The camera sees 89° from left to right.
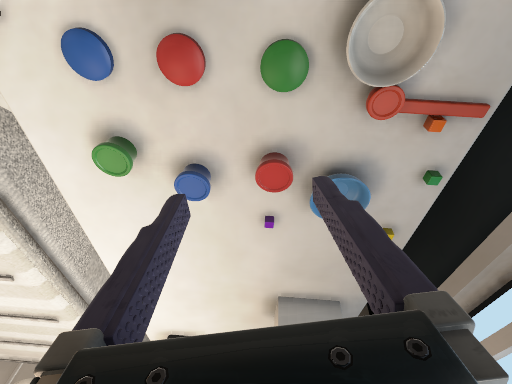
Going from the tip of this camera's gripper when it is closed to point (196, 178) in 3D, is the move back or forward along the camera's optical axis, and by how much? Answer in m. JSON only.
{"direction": "forward", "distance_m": 0.239}

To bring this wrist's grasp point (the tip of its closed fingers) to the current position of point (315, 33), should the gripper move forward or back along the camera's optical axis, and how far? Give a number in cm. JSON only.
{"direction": "forward", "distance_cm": 13.2}

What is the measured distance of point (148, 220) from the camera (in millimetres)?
535

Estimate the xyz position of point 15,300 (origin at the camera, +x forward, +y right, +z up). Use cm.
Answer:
(104.5, -97.4, -43.9)

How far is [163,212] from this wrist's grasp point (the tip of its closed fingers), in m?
0.054

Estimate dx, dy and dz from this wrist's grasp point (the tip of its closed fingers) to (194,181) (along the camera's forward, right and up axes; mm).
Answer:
(243, -94, 20)

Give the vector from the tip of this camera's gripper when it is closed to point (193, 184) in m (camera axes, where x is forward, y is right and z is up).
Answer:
(0.247, -0.097, 0.015)

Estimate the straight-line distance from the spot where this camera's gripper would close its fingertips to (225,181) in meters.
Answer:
0.291

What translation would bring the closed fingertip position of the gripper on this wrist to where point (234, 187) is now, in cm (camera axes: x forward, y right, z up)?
(29.3, -3.5, 1.1)

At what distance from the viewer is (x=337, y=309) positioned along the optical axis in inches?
26.82

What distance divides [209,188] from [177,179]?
0.052 metres

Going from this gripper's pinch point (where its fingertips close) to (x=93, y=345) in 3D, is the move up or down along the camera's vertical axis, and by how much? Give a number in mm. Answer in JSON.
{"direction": "down", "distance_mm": 39}

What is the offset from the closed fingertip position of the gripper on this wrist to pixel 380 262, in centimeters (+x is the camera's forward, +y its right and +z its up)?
(-8.1, 4.6, -2.1)

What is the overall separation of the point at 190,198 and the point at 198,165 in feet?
0.188

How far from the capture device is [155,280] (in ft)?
0.348

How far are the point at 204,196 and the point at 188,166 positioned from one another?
0.184 ft

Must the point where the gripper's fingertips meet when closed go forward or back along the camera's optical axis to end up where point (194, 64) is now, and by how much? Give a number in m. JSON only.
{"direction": "forward", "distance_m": 0.152}

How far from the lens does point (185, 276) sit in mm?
669

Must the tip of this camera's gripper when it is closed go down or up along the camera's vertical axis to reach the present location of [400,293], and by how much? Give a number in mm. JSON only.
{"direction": "down", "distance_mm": 27}

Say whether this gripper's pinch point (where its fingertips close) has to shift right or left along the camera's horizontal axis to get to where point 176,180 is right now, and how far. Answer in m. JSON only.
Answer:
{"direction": "left", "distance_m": 0.122}
